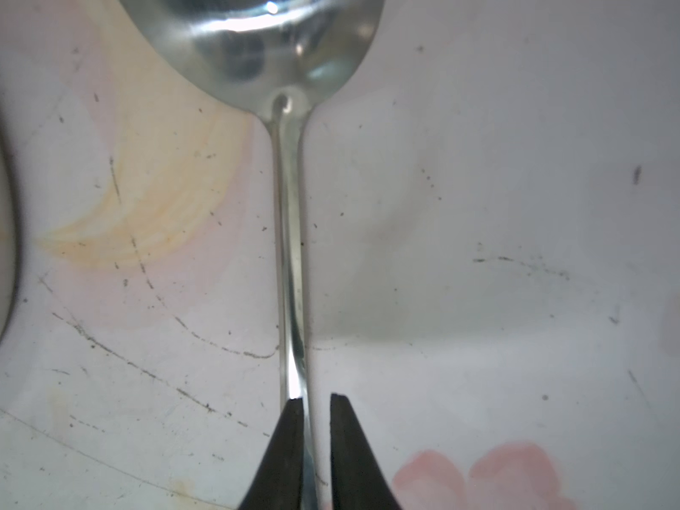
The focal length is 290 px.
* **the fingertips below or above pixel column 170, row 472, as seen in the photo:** above
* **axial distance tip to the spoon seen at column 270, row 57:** 5.3 cm
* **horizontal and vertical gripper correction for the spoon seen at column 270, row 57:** 1.6 cm left and 9.9 cm up
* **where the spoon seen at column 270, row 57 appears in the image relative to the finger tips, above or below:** above
